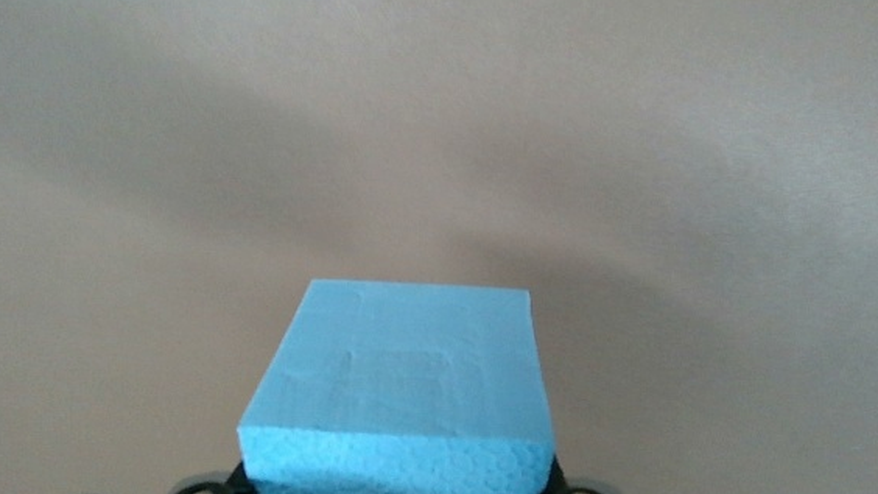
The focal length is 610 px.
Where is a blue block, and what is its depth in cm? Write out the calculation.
Location: (397, 441)
Opposite edges: (242, 443), (553, 443)
Size in the image = 553 − 242 = 311 px
True size ≈ 5.7 cm
Distance = focal length × true size / size in the image = 610 × 5.7 / 311 = 11.2 cm
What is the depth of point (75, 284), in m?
0.324
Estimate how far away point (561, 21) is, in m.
0.277
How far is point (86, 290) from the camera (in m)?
0.324
